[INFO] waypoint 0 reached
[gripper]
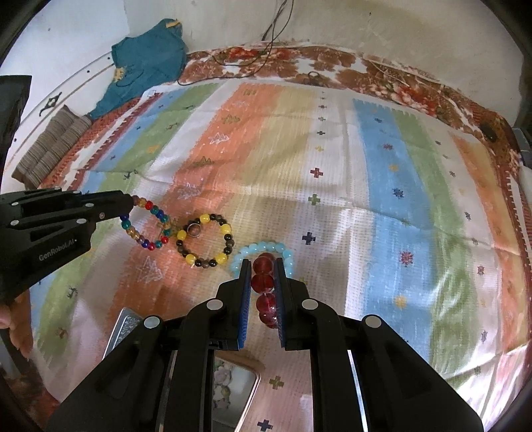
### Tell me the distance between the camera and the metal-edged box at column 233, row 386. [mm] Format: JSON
{"value_mm": 154}

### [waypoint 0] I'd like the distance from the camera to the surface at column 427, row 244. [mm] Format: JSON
{"value_mm": 226}

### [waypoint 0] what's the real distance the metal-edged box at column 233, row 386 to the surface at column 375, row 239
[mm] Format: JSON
{"value_mm": 239}

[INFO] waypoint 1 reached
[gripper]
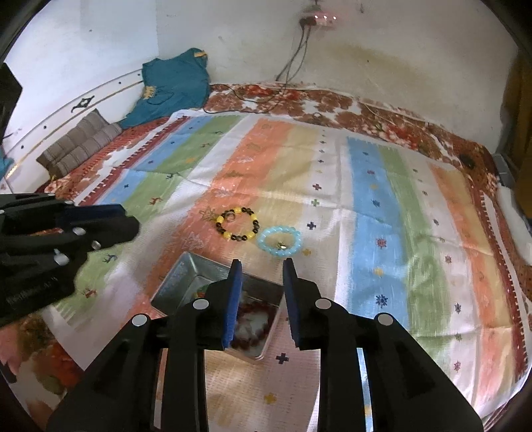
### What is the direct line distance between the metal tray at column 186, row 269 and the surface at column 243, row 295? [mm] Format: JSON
{"value_mm": 85}

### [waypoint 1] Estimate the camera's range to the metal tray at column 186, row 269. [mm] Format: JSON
{"value_mm": 256}

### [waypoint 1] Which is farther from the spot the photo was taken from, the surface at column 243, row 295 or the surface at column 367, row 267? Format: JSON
{"value": "surface at column 367, row 267"}

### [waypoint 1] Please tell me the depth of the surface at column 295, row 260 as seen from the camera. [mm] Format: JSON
{"value_mm": 316}

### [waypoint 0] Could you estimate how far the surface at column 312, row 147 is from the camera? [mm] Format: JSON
{"value_mm": 334}

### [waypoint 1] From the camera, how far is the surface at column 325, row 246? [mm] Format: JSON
{"value_mm": 330}

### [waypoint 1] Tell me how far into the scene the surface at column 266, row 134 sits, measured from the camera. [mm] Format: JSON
{"value_mm": 600}

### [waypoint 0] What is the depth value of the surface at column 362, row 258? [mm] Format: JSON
{"value_mm": 226}

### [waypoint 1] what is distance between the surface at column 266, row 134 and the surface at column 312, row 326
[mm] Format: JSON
{"value_mm": 610}

